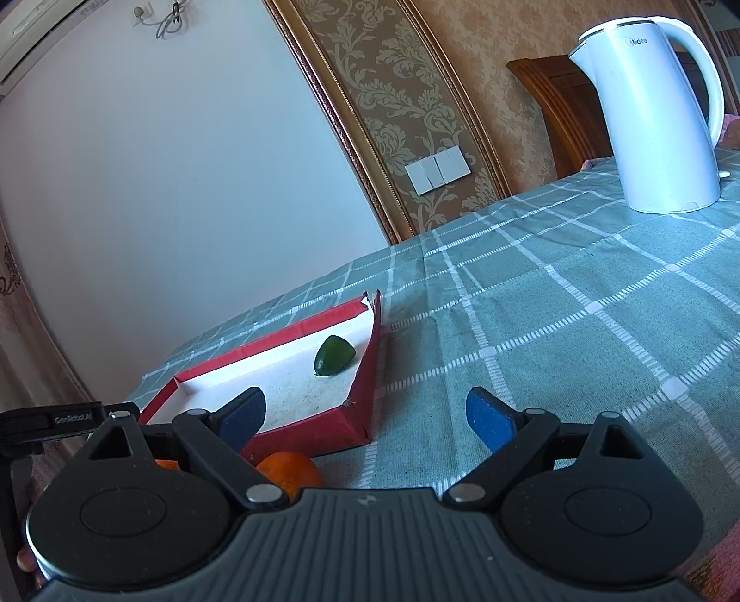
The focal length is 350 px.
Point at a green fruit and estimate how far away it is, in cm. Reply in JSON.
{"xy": [335, 354], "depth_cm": 30.9}
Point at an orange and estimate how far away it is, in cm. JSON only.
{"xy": [291, 471], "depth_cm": 17.5}
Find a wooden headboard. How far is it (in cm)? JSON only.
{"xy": [566, 95], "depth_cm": 81.6}
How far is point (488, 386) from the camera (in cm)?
20.8
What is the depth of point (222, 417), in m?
0.10
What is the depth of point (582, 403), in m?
0.15
